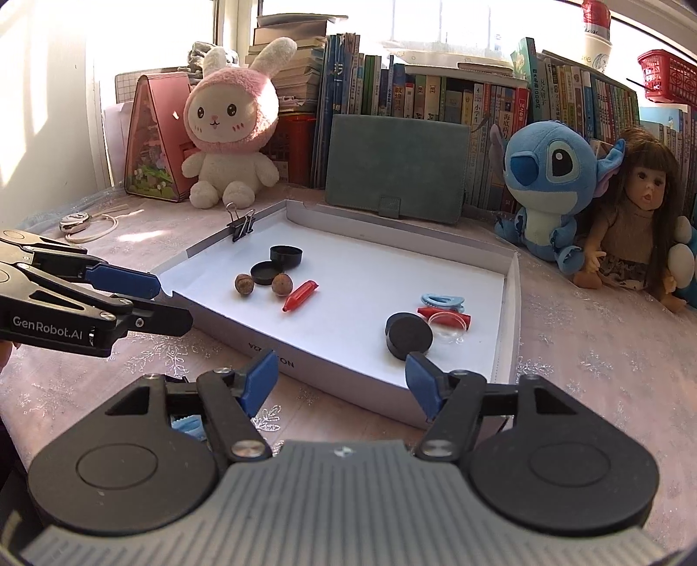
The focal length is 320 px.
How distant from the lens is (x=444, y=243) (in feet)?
1.16

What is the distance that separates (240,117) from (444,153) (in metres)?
0.30

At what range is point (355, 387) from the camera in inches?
7.26

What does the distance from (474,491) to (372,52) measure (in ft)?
1.94

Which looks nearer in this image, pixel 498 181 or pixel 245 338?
pixel 245 338

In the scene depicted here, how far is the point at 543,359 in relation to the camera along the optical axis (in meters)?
0.23

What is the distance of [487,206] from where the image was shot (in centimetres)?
51.6

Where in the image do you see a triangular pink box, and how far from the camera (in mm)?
[153, 135], 487 mm

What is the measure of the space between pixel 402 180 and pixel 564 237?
0.802 ft

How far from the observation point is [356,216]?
39.1 cm

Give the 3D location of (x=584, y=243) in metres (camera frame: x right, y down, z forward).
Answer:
(0.316, -0.045, 0.341)

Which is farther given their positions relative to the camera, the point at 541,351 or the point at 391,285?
the point at 391,285

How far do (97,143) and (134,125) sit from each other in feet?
0.36

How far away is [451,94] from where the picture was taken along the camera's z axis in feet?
1.53

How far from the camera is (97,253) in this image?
353 mm

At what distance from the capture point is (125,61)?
480mm

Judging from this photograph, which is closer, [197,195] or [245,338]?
[245,338]

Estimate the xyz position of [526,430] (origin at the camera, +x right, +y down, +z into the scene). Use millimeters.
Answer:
(39, 33, 57)
